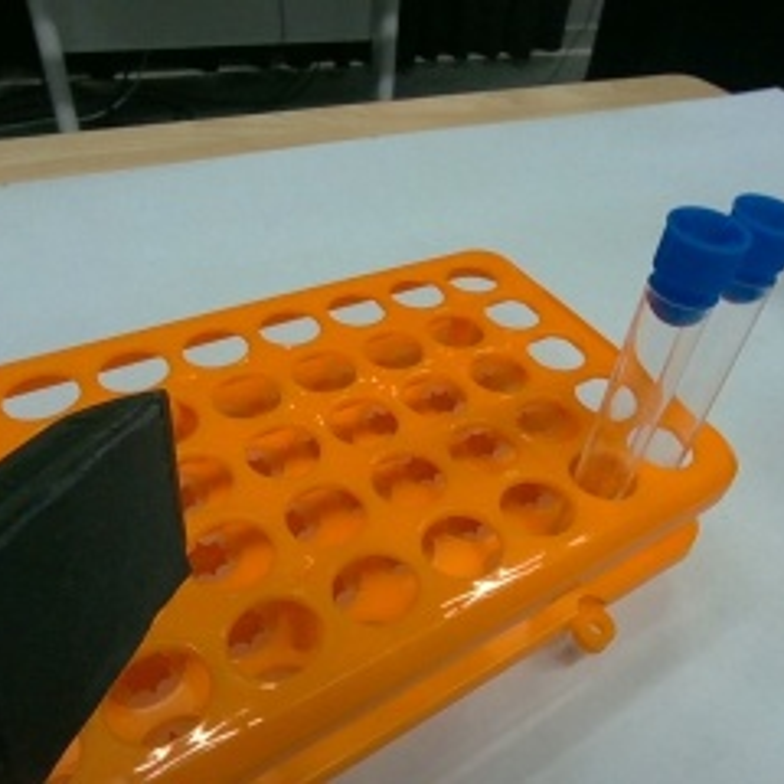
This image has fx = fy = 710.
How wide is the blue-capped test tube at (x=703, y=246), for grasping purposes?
1.5 cm
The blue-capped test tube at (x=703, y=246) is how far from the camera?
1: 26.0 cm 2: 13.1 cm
2
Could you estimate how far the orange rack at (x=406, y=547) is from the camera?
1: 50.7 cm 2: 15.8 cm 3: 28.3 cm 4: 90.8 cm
2
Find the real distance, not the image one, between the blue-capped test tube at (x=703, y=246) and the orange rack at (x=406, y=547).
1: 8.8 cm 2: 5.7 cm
1
